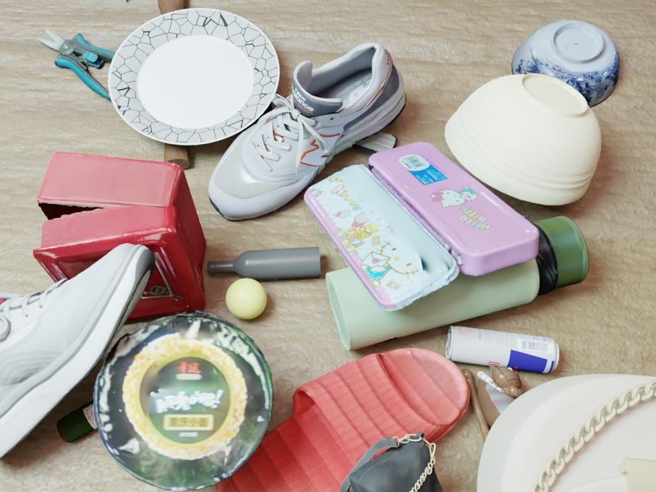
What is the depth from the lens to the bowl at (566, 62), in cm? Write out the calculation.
Opposite edges: (524, 41), (617, 81)
Actual size across the line of sight ≈ 11.1 cm
Apparent size = √((617 − 524)² + (81 − 41)²) = 101 px
Focal length ≈ 660 px
Distance from the camera = focal length × actual size / apparent size = 660 × 11.1 / 101 = 72.5 cm
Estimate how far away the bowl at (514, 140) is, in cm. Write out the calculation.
Opposite edges: (444, 138), (601, 138)
Actual size across the line of sight ≈ 15.2 cm
Apparent size = 601 − 444 = 157 px
Distance from the camera = focal length × actual size / apparent size = 660 × 15.2 / 157 = 63.9 cm
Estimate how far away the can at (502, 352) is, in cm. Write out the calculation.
Opposite edges: (446, 343), (558, 357)
Actual size across the line of sight ≈ 10.4 cm
Apparent size = √((558 − 446)² + (357 − 343)²) = 113 px
Distance from the camera = focal length × actual size / apparent size = 660 × 10.4 / 113 = 60.7 cm
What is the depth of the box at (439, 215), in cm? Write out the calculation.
Opposite edges: (360, 282), (528, 219)
Actual size across the line of sight ≈ 16.7 cm
Apparent size = √((528 − 360)² + (282 − 219)²) = 179 px
Distance from the camera = focal length × actual size / apparent size = 660 × 16.7 / 179 = 61.6 cm
